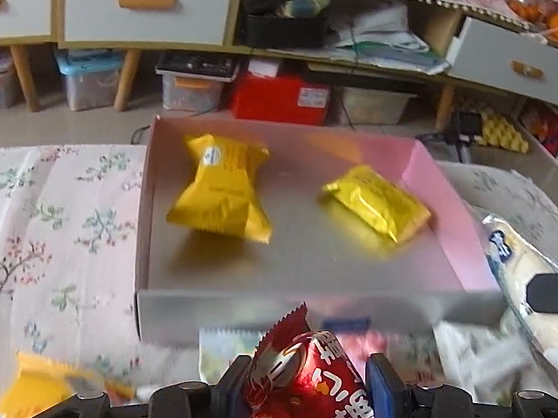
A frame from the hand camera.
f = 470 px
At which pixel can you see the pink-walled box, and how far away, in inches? <438, 197>, 16.0 inches
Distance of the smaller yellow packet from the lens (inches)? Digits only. 14.9
